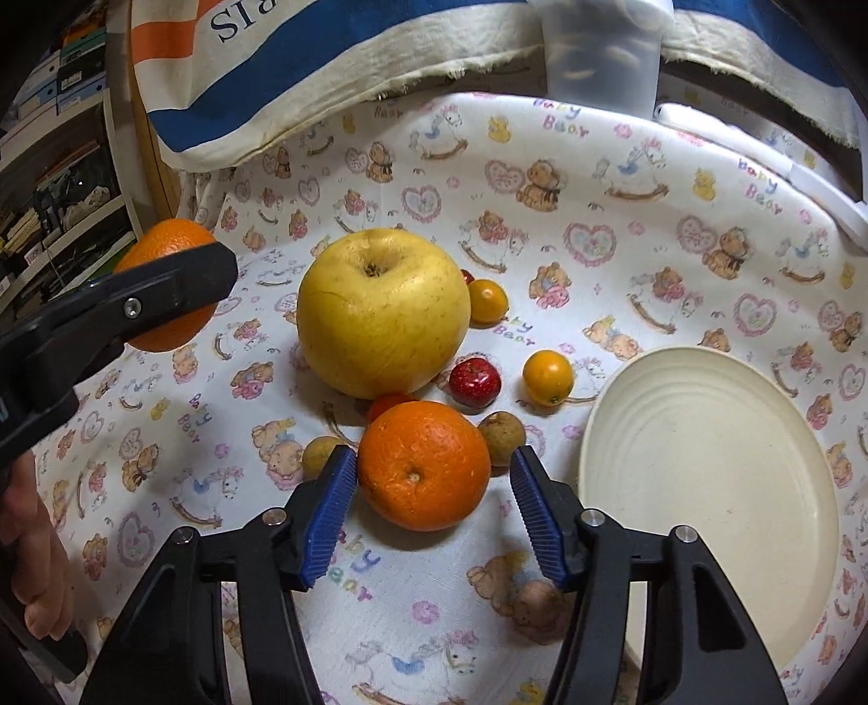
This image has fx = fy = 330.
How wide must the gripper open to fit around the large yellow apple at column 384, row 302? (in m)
About 0.082 m.
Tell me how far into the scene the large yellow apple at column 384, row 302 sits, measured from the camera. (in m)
About 0.131 m.
